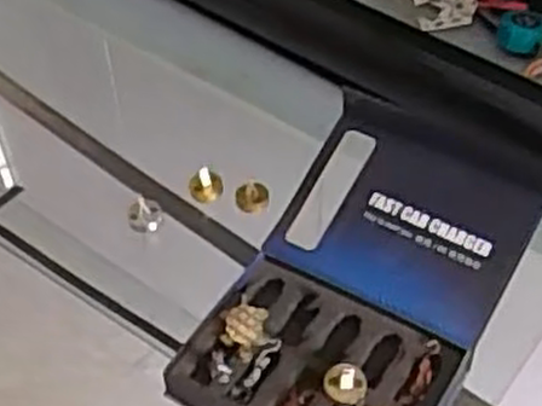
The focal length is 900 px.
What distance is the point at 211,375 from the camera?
0.866 m

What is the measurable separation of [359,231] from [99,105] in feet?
1.922

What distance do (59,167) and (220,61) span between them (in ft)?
2.388

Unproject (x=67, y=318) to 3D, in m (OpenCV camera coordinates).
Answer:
(-0.432, 0.245, 1.916)

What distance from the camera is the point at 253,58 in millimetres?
1275

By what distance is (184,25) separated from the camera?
1365 mm

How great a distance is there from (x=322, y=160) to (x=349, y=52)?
0.241 metres

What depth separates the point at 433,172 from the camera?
939 mm

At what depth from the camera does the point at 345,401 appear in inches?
32.70

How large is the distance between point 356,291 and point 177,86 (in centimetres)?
50.9

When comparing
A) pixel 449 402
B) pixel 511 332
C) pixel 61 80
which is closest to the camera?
pixel 449 402

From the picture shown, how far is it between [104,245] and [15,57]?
594 mm

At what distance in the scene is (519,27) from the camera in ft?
3.925

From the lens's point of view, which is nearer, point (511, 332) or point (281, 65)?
point (511, 332)

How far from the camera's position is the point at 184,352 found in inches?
35.02

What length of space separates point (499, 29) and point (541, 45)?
6.1 centimetres

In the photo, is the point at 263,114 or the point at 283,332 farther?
the point at 263,114

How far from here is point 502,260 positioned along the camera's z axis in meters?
0.881

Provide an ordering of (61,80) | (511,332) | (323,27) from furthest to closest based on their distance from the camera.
(61,80) > (323,27) > (511,332)

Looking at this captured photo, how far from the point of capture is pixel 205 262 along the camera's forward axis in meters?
1.812

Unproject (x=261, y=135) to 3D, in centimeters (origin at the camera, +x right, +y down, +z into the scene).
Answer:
(-1.2, -9.1, 123.0)

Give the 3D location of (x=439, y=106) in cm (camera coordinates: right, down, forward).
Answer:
(20.7, -11.8, 110.2)

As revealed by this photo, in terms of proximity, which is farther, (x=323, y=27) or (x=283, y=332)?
(x=323, y=27)
